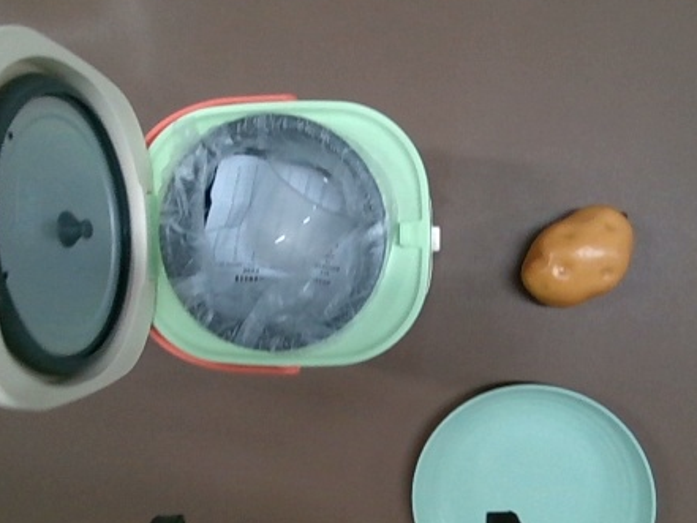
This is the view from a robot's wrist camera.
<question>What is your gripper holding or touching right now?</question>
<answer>Nothing</answer>
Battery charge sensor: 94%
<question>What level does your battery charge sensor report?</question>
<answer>My battery charge sensor reads 94%.</answer>
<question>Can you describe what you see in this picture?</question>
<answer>A small green rice cooker with a red handle sits on a brown surface, with a potato and a light teal plate nearby.</answer>
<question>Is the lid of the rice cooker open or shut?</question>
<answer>The rice cooker's lid is open.</answer>
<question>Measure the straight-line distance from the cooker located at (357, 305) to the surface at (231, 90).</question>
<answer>Around 0.294 m.</answer>
